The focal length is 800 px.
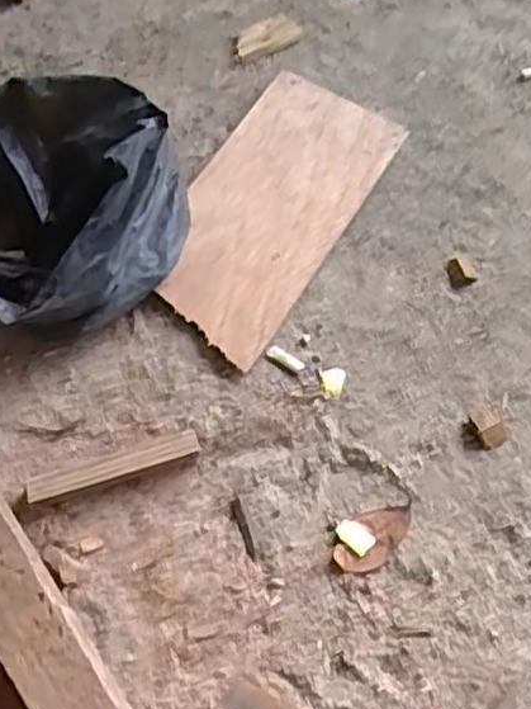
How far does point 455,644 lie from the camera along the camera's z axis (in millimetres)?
526

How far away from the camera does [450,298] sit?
0.67m

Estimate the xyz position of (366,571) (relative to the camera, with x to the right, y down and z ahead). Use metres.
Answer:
(0.068, 0.145, 0.547)

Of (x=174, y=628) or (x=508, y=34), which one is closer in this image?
(x=174, y=628)

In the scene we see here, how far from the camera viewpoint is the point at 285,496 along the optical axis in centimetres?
57.2

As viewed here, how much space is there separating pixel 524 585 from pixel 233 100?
491mm

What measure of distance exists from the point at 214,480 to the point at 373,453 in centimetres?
11.7

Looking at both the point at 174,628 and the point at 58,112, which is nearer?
the point at 174,628

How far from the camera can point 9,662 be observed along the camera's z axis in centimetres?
46.8

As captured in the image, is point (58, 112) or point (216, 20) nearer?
point (58, 112)

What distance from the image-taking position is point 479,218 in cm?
70.9

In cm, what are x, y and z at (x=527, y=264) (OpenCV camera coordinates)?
(22.6, -7.8, 68.5)

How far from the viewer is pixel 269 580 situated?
21.37 inches

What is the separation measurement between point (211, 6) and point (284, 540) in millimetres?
560

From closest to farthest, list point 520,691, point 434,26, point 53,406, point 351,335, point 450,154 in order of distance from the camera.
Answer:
point 520,691
point 53,406
point 351,335
point 450,154
point 434,26

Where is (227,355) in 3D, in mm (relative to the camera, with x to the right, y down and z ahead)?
(-29, 1, 606)

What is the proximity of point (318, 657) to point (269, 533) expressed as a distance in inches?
3.34

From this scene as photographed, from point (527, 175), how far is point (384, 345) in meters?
0.24

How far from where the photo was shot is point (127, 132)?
60.1 cm

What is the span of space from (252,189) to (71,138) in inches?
6.30

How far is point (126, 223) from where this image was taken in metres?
0.58

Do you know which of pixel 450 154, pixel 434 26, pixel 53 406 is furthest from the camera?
pixel 434 26

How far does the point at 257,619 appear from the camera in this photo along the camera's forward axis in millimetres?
530
